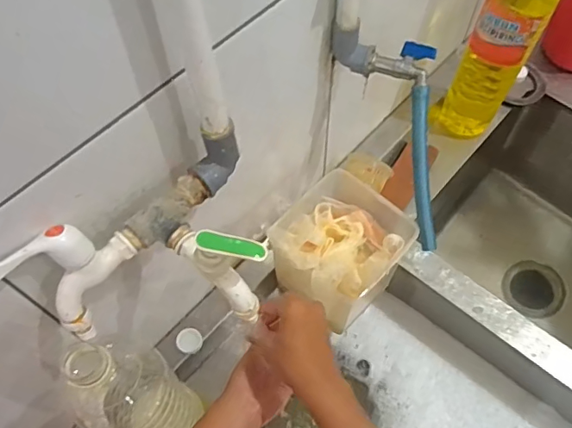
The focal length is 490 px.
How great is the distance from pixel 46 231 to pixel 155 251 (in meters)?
0.16

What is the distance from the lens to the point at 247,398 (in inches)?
18.32

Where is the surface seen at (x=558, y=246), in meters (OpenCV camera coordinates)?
(0.561, 0.069, 0.964)

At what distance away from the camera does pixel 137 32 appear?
0.36 meters

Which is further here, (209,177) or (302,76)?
(302,76)

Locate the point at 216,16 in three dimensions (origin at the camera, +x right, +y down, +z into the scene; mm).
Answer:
(-51, -147, 407)

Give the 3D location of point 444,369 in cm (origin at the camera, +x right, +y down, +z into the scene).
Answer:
(25.7, 25.2, 73.9)

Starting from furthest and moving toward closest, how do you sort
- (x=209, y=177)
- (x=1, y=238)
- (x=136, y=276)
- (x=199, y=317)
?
(x=199, y=317), (x=136, y=276), (x=209, y=177), (x=1, y=238)

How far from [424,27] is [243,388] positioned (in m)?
0.58

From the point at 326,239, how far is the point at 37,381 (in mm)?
357

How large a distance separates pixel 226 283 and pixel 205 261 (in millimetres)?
30

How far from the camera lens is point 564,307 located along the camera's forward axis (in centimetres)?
90.5

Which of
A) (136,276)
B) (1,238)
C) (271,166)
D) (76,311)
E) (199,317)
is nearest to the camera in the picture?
(1,238)

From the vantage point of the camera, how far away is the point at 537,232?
98.4 cm

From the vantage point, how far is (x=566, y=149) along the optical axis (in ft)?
3.08

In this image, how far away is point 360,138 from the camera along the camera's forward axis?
0.80 meters

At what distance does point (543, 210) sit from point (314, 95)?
66.9 cm

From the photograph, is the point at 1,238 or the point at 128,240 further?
the point at 128,240

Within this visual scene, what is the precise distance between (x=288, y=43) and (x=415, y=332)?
51.3 centimetres

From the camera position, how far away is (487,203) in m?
1.02

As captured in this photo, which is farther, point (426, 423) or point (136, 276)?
point (426, 423)

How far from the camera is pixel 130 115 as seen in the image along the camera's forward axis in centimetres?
39.0

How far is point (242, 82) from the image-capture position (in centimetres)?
46.9
